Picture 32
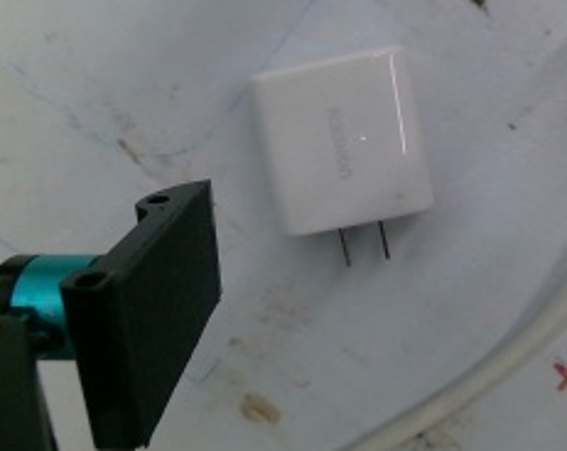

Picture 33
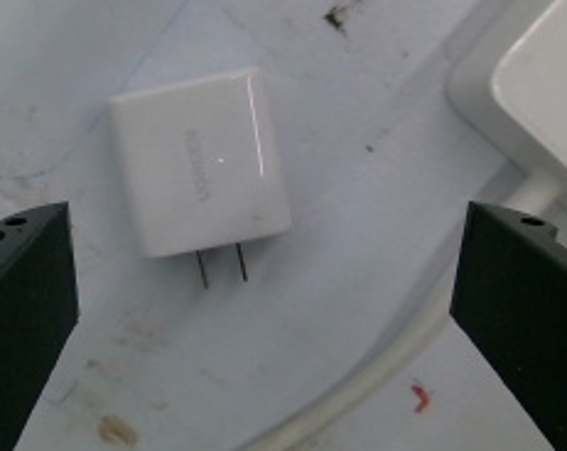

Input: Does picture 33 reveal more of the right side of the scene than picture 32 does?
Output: Yes
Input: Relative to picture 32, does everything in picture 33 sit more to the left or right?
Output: Left
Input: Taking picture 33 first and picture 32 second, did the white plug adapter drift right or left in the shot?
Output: Right
